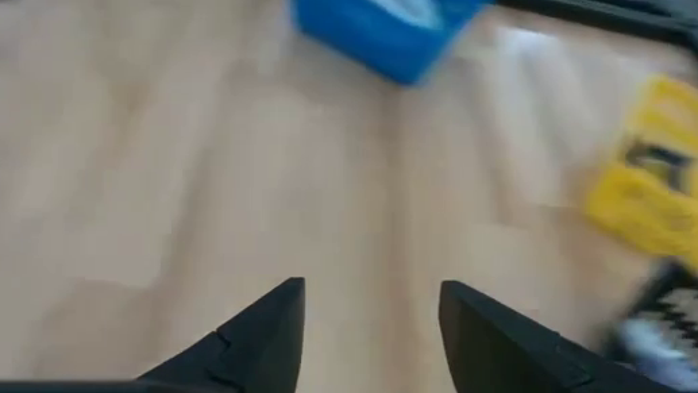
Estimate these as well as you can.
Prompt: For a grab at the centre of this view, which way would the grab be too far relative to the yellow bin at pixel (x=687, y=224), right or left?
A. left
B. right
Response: A

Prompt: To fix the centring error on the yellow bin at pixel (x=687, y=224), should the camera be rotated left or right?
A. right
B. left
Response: A

